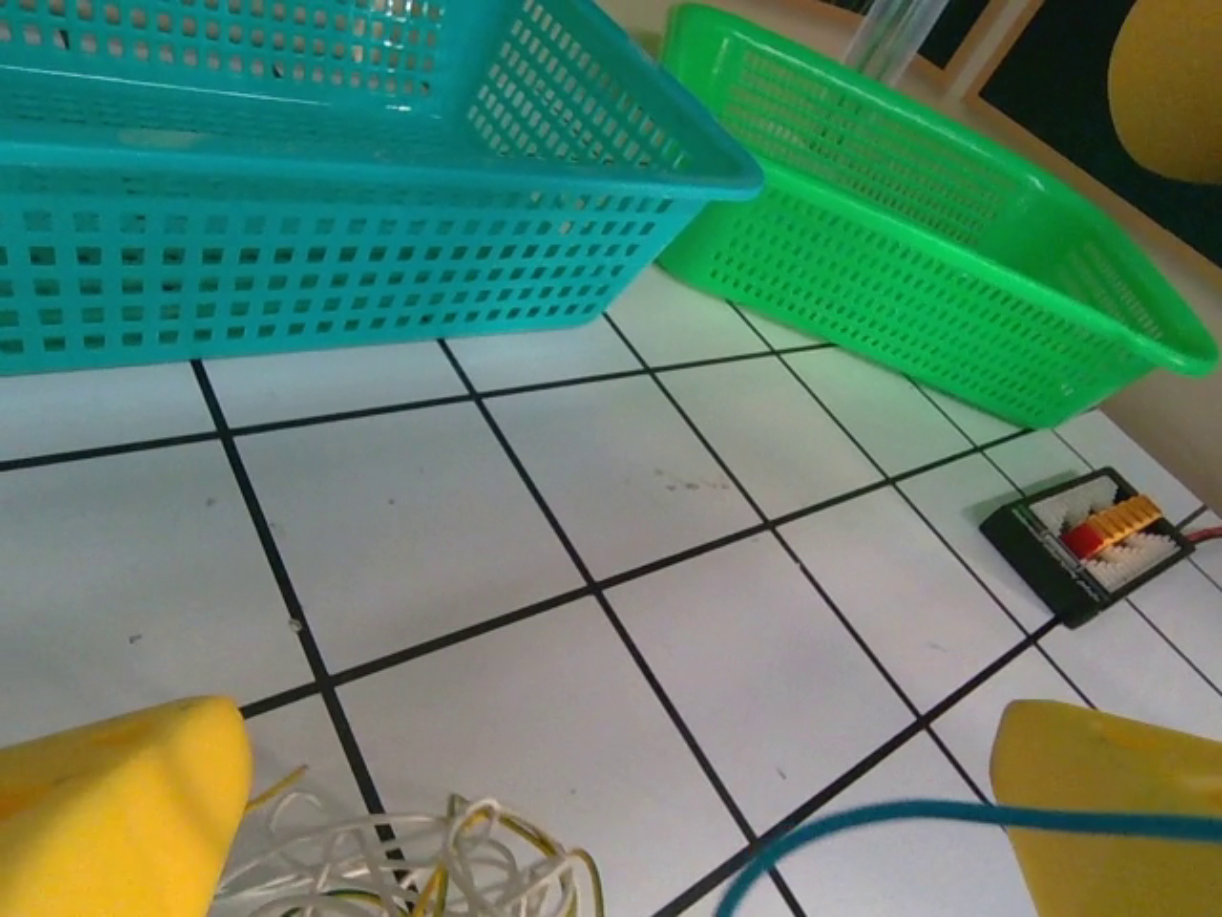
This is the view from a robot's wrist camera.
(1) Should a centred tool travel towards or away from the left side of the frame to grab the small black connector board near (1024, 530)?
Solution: away from
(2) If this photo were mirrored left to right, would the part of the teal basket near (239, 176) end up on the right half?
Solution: yes
